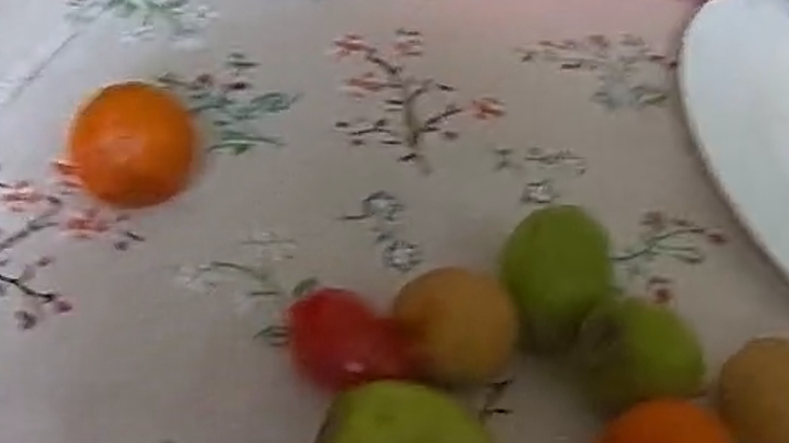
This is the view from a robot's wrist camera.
Is the orange at x=132, y=149 less wide than 10 mm?
A: No
B: Yes
A
If we moved the orange at x=132, y=149 instead of the camera, which way sideways would it need to go to be horizontally centred in the photo?
A: right
B: left
A
